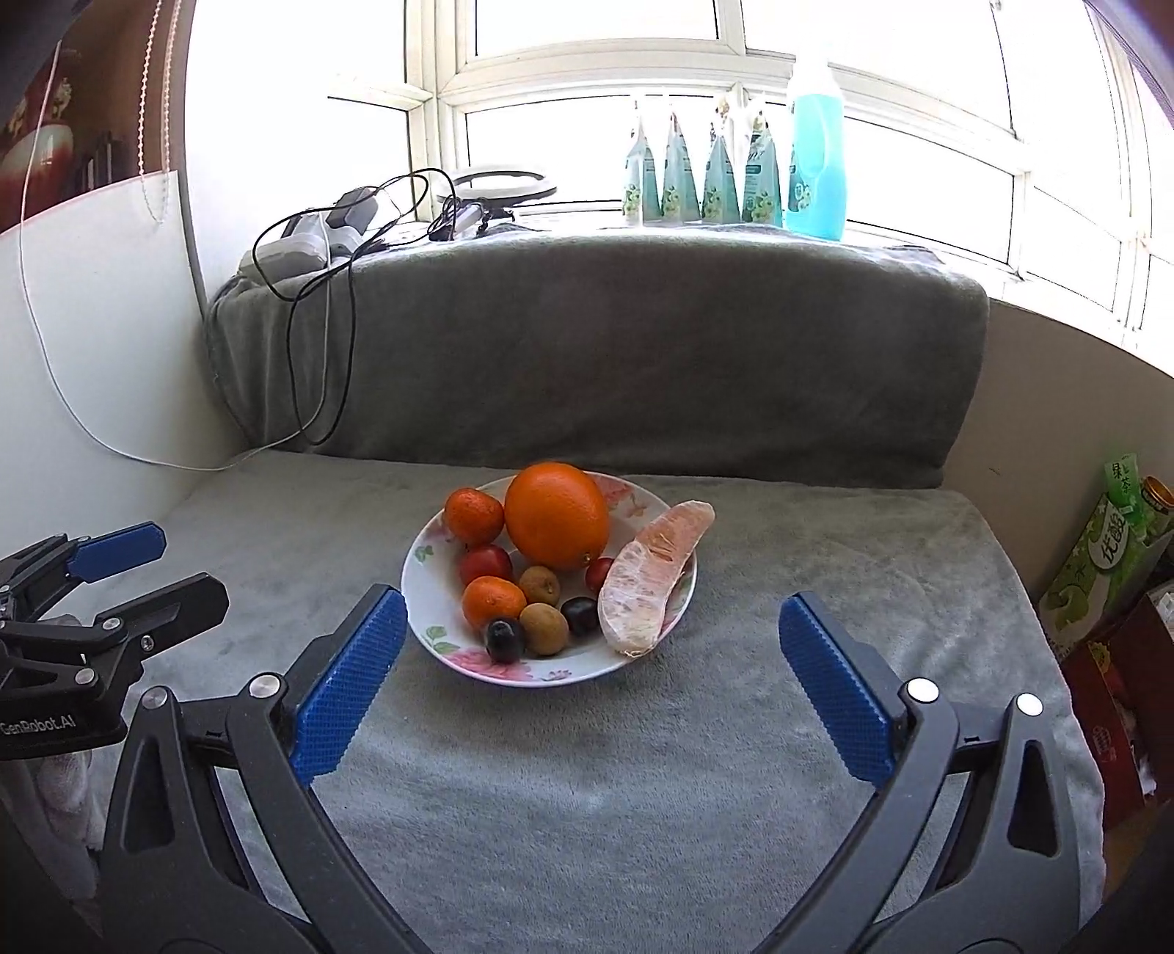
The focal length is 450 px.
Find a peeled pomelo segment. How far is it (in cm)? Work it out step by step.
Position in the image: (646, 571)
Opposite edges: (616, 556), (675, 583)
Apparent size = √((675 − 616)² + (583 − 556)²) = 65 px
Real size ≈ 3.6 cm
Depth = focal length × real size / apparent size = 450 × 3.6 / 65 = 24.9 cm
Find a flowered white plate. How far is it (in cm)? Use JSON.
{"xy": [430, 581], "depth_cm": 26.4}
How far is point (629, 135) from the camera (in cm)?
58.5
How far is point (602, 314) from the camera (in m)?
0.34
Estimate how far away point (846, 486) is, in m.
0.36
